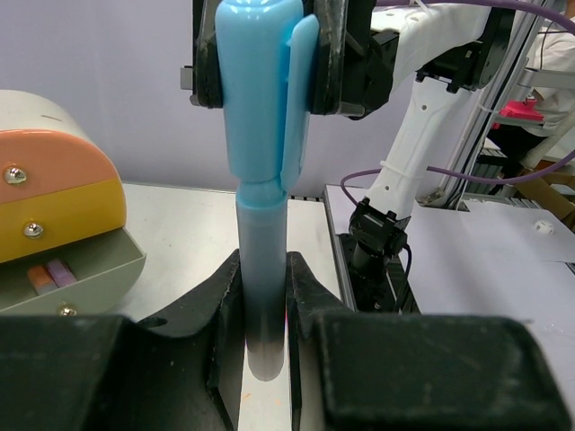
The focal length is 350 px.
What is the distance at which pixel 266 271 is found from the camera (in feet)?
0.36

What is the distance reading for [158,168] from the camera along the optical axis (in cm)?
82.0

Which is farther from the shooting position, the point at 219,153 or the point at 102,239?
the point at 219,153

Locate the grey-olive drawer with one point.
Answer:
[98,274]

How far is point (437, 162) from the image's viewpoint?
81.6 centimetres

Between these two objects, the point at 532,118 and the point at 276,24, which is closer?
the point at 276,24

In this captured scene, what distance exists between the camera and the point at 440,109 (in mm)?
441

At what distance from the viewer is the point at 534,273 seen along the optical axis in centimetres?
70.3

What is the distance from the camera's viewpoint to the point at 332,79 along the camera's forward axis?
78mm

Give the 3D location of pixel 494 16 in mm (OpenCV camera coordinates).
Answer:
(229, -217, 374)

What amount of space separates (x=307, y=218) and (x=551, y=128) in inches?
52.21

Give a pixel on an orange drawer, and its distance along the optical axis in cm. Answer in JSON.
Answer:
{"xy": [54, 166], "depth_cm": 41.4}

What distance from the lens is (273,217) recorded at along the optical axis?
100 millimetres

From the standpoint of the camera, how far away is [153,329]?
67 millimetres

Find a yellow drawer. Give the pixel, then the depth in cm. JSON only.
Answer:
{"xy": [67, 211], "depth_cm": 44.6}

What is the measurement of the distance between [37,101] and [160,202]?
297 mm

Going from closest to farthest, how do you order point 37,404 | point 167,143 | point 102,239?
point 37,404 < point 102,239 < point 167,143

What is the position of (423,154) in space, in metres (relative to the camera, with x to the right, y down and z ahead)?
(0.191, -0.086, 0.471)

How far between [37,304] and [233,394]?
41.0 cm

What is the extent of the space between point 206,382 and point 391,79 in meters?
0.27
